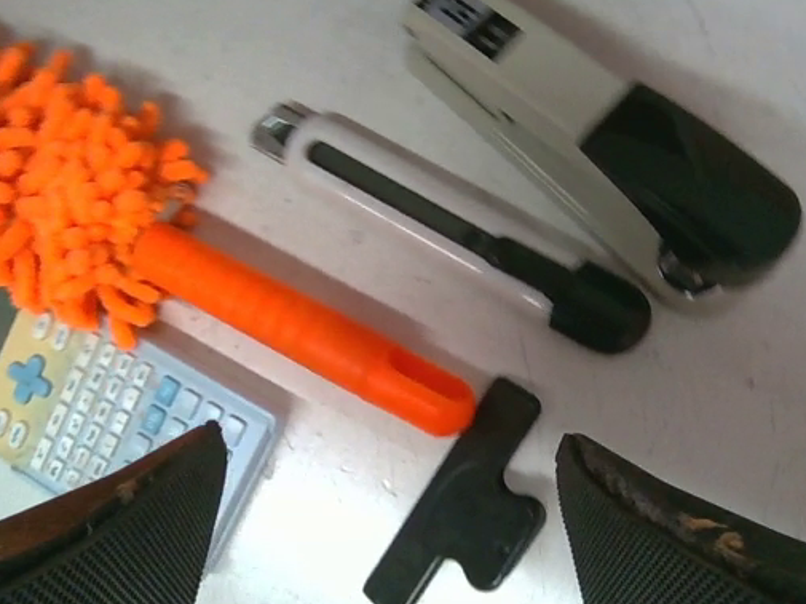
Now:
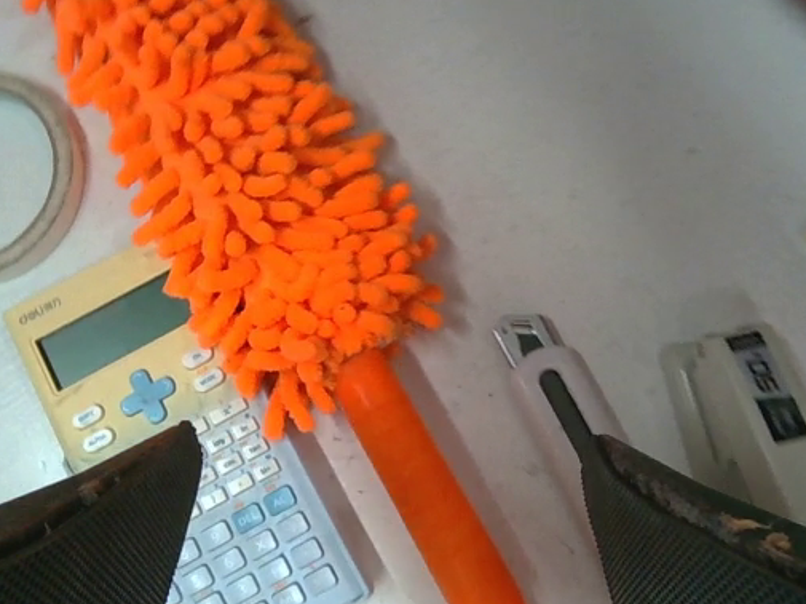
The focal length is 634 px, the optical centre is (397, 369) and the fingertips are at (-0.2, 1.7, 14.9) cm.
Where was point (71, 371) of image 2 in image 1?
out of view
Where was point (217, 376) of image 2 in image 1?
[65, 329]
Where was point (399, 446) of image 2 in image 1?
[213, 286]
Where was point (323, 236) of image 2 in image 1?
[51, 162]
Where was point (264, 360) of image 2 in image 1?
[72, 289]
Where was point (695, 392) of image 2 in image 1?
[445, 73]
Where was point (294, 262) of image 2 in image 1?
[42, 198]
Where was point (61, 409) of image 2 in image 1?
out of view
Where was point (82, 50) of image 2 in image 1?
out of view
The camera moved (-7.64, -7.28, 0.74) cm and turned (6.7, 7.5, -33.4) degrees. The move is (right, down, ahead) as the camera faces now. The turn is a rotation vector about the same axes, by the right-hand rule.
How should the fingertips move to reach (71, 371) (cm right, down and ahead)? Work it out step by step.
Match in image 1: out of view, so can't triangulate
Estimated depth: about 23.9 cm
Right of the camera = (x - centre x) * depth / focal length = (71 - 397) * 23.9 / 634 = -12.3 cm
Down from the camera = (y - centre y) * depth / focal length = (371 - 369) * 23.9 / 634 = 0.1 cm
From the fingertips = (right, down, depth) - fingertips = (-12.3, 0.1, 23.9) - (-0.2, 1.7, 14.9) = (-12.1, -1.6, 9.0) cm
Is that point where the fingertips would close? no
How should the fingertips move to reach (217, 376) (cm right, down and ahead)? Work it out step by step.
Match in image 1: (65, 329)
Lens distortion: small
Corrected for the turn = (65, 329) rotated by (-6.7, -7.5, 33.4) degrees = (26, 188)
Parallax in x = 26 - 217 = -191 px
Pixels from centre = 26 - 397 = -371 px
Depth = (focal length * move right - pixels from centre * move ahead) / parallax = (634 * (-7.64) - (-371) * 0.74) / (-191) = (-4843.76 - (-274.54)) / (-191) = -4569.22 / (-191) = 23.9 cm
Right of the camera = (x - centre x) * depth / focal length = (217 - 397) * 23.9 / 634 = -6.8 cm
Down from the camera = (y - centre y) * depth / focal length = (376 - 369) * 23.9 / 634 = 0.3 cm
From the fingertips = (right, down, depth) - fingertips = (-6.8, 0.3, 23.9) - (-0.2, 1.7, 14.9) = (-6.6, -1.4, 9.0) cm
Is that point where the fingertips would close? no
